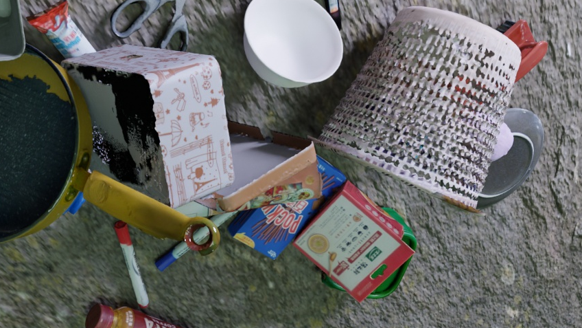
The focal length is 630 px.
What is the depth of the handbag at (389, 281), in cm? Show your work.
Opposite edges: (398, 212), (330, 287)
True size ≈ 15.2 cm
Apparent size = √((398 - 330)² + (287 - 212)²) = 101 px
Distance = focal length × true size / apparent size = 630 × 15.2 / 101 = 94.8 cm
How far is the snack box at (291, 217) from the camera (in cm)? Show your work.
Opposite edges: (325, 159), (248, 246)
True size ≈ 15.8 cm
Apparent size = √((325 - 248)² + (246 - 159)²) = 116 px
Distance = focal length × true size / apparent size = 630 × 15.8 / 116 = 85.8 cm
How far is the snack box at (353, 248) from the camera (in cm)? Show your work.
Opposite edges: (320, 210), (391, 274)
True size ≈ 13.2 cm
Apparent size = √((391 - 320)² + (274 - 210)²) = 96 px
Distance = focal length × true size / apparent size = 630 × 13.2 / 96 = 86.6 cm
